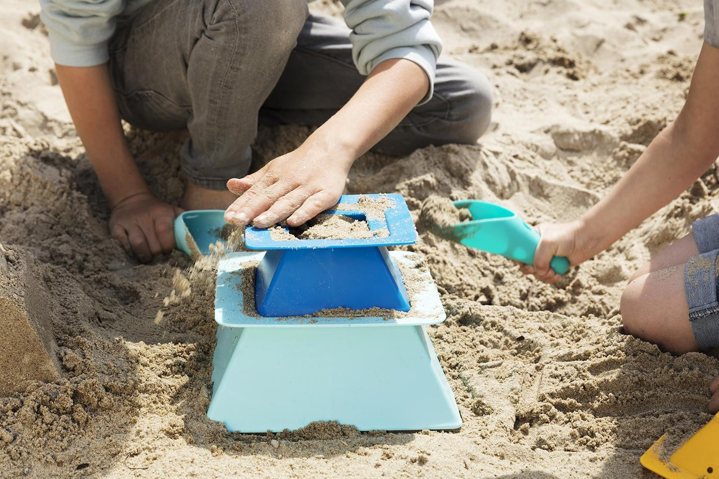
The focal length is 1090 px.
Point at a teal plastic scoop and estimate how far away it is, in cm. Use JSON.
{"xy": [498, 233], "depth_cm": 109.1}
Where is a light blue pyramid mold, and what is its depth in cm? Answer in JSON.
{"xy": [326, 347], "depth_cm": 89.3}
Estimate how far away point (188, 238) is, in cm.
109.7
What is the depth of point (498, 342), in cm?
101.9
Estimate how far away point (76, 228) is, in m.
1.133
